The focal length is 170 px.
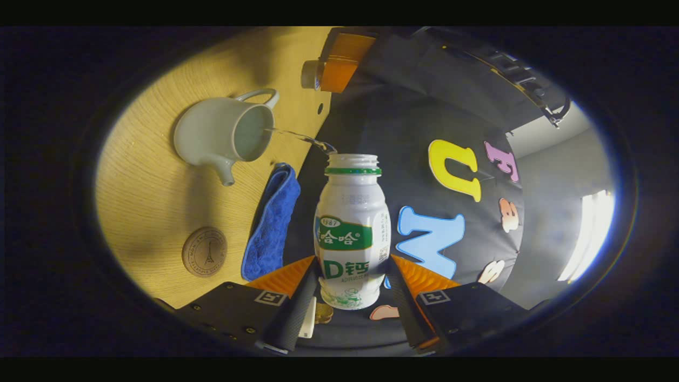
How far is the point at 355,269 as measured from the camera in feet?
0.354

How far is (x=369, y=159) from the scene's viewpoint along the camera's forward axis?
0.112 meters

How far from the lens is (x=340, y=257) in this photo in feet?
0.354

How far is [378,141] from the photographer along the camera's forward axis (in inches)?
22.39

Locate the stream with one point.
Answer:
(298, 138)

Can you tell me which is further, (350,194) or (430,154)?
(430,154)

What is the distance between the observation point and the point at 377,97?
59.4 centimetres

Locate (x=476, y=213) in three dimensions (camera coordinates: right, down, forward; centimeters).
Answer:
(60.2, 9.1, 51.1)

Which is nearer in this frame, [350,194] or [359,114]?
[350,194]

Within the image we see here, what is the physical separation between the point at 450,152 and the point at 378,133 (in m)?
0.318

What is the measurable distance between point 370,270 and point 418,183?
1.716 feet

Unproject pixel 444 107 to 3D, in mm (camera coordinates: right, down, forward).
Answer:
(516, -496, 556)

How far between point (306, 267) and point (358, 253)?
0.045 metres

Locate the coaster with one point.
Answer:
(205,251)

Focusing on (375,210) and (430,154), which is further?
(430,154)

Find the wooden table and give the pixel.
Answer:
[146,197]

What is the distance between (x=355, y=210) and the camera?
0.105m

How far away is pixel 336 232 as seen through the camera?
106 millimetres

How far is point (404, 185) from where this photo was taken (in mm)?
548

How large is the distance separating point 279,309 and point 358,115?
679 mm
